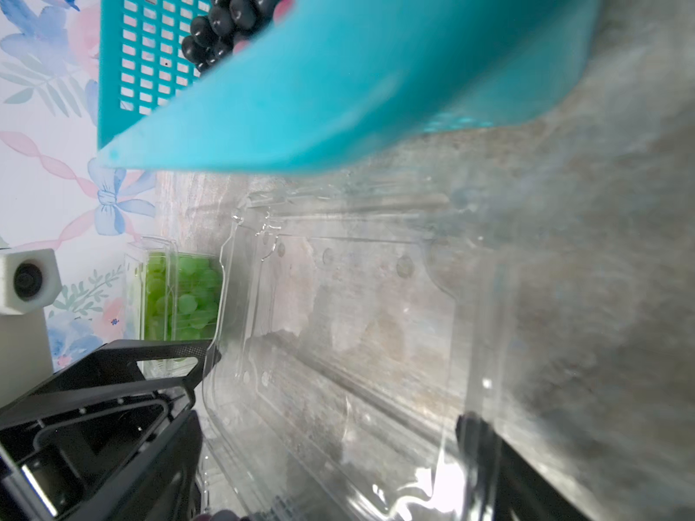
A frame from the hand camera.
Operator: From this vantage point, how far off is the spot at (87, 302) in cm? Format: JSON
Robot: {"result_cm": 58.6}
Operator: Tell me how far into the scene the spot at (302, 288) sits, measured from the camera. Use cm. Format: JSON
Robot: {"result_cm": 20.5}
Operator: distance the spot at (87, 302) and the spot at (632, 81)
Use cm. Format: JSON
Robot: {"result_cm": 80.5}
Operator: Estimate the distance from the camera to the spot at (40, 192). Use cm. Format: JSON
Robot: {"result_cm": 51.9}
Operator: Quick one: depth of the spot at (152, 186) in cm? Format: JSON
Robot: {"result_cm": 63.5}
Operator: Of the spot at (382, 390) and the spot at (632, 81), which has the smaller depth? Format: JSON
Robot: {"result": "spot at (632, 81)"}
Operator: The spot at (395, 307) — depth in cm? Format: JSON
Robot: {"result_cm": 14.9}
